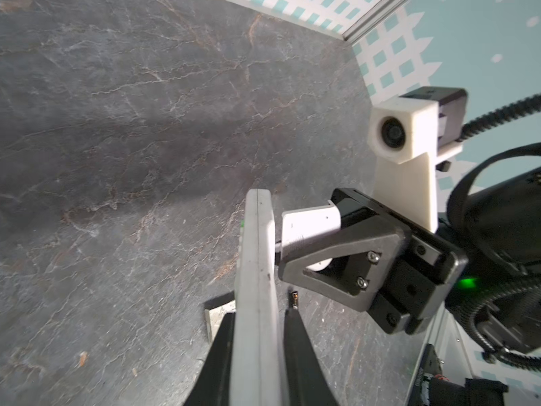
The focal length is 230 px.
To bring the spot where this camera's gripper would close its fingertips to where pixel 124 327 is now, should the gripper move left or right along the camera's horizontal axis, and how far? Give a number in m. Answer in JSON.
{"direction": "left", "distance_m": 0.113}

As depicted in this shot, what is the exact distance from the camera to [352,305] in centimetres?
16.9

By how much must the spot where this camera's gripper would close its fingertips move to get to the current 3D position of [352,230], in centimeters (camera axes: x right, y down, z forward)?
(6.1, -3.1, 6.4)

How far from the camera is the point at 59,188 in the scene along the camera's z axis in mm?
168

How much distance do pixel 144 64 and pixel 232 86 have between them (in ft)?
0.373

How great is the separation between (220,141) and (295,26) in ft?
1.094

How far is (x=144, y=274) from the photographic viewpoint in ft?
0.646

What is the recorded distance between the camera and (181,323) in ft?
0.689

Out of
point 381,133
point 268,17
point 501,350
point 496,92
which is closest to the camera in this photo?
point 381,133

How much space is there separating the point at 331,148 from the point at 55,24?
40.7cm

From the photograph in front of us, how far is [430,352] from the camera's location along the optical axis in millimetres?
530

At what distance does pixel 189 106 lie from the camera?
258 mm

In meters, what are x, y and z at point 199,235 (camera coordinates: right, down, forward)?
(-0.075, 0.032, 0.237)

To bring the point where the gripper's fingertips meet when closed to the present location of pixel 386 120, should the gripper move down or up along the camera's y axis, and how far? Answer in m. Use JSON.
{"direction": "up", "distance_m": 0.096}

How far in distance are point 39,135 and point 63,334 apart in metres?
0.140

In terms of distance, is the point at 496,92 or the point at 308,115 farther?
the point at 496,92

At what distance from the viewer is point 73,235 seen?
0.169 m

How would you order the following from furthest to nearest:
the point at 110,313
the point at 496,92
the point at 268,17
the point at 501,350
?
1. the point at 496,92
2. the point at 268,17
3. the point at 501,350
4. the point at 110,313

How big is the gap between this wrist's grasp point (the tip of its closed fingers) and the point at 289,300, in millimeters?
221

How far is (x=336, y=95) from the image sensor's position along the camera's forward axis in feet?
1.674

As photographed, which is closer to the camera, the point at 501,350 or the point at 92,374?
the point at 92,374

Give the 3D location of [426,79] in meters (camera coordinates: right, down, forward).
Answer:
(0.393, -0.293, 0.585)

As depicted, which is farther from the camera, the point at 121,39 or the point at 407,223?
the point at 121,39

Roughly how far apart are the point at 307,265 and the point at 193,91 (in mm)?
231

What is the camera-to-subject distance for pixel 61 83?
0.180m

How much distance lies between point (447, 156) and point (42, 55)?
313mm

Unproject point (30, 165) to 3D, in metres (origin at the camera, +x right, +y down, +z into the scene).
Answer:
(-0.179, -0.026, 0.159)
